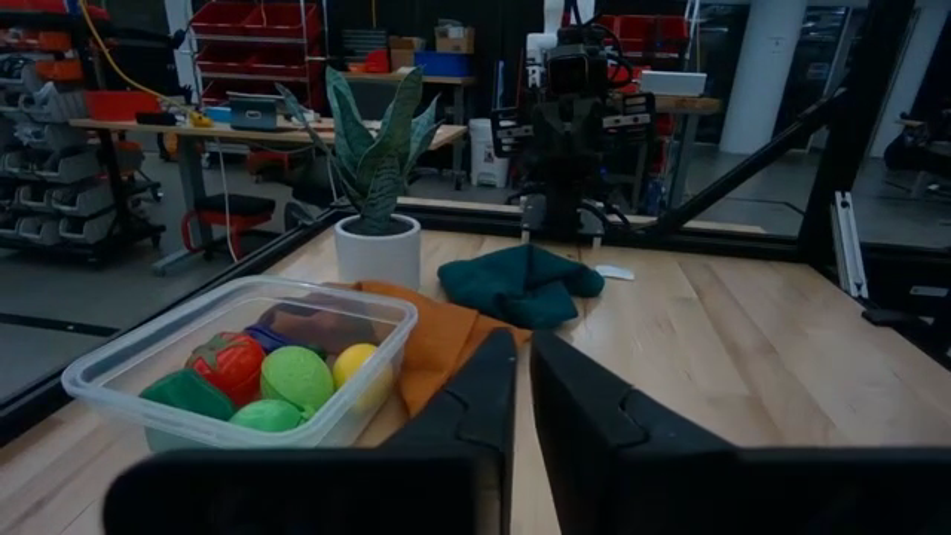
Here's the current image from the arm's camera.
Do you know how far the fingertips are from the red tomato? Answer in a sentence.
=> The Euclidean distance from the gripper fingertips to the red tomato is 29.8 centimetres.
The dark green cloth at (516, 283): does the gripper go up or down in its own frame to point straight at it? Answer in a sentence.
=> In the end effector's frame, pointing straight at the dark green cloth at (516, 283) requires the gripper to move down.
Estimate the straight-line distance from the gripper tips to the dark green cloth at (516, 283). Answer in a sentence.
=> From the fingertips, the distance to the dark green cloth at (516, 283) comes to 38.2 centimetres.
